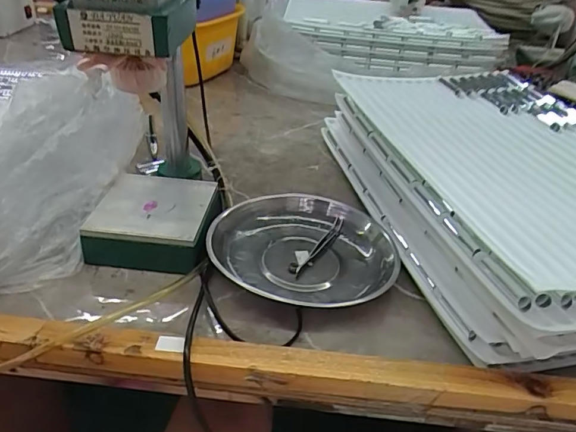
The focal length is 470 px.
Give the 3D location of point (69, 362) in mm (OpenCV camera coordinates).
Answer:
(-190, 127, 411)

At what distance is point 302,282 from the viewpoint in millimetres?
513

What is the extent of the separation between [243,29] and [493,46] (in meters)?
0.543

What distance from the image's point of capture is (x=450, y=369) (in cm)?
40.1

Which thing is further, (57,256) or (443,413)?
(57,256)

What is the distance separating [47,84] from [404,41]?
71.7 centimetres

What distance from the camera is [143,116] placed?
2.275 feet

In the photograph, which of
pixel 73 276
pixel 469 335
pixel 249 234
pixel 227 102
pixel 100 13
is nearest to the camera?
pixel 100 13

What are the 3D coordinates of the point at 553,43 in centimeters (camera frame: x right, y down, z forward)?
(62.8, -40.8, 111.7)

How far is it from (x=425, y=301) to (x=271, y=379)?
193mm

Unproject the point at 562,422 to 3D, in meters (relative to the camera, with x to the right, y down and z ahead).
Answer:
(0.225, 0.170, 0.389)

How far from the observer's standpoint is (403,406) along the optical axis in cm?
39.8

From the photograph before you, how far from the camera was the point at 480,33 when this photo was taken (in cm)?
96.7

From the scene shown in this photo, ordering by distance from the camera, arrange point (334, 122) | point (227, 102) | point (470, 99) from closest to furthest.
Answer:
point (470, 99) → point (334, 122) → point (227, 102)

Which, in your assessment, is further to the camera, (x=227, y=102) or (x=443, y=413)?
(x=227, y=102)

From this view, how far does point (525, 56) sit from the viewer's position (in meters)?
1.171

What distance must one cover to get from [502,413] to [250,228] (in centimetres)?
32.6

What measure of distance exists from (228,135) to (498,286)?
0.547 metres

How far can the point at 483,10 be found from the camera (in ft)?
4.088

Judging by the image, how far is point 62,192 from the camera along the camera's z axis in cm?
54.5

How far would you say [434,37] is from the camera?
980 millimetres

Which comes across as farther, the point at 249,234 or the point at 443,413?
the point at 249,234

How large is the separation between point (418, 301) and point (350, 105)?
0.322 m
